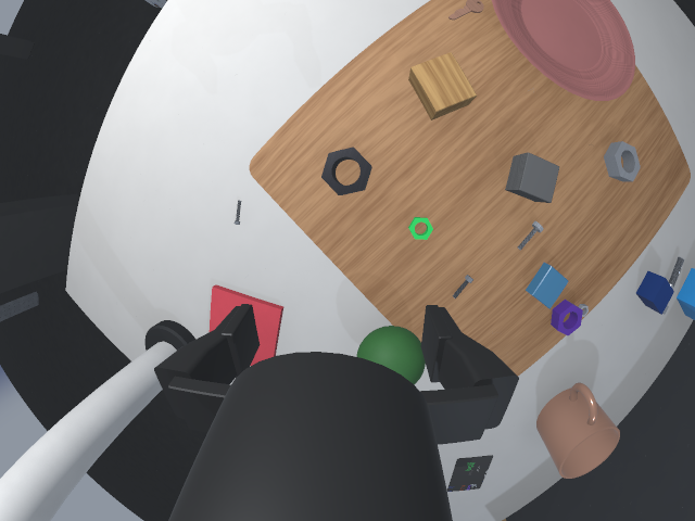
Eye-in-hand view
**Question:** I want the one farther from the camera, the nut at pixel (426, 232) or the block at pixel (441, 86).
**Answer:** nut

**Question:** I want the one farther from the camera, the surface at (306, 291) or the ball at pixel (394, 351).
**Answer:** surface at (306, 291)

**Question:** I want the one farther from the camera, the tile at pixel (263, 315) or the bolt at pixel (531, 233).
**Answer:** tile

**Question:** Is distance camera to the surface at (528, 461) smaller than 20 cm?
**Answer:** No.

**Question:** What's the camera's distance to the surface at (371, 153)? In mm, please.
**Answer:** 263

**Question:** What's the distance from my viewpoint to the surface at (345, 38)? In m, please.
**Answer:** 0.240

